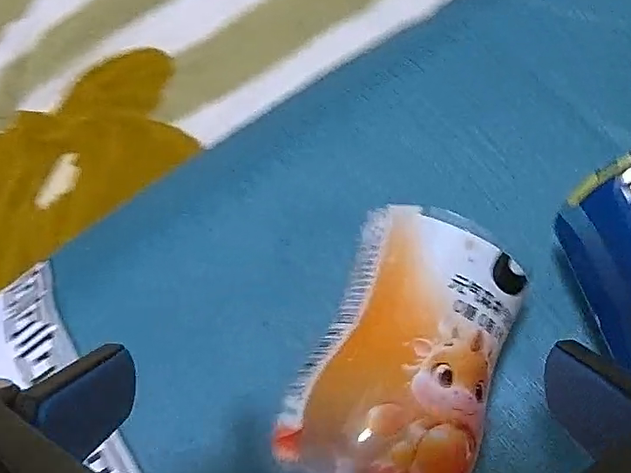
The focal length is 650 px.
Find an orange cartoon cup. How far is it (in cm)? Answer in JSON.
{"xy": [381, 416], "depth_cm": 16.3}
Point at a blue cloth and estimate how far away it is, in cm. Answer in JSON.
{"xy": [492, 105], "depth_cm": 27.1}
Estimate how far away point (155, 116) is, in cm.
53.3
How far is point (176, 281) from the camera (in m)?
0.255
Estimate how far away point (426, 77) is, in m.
0.283
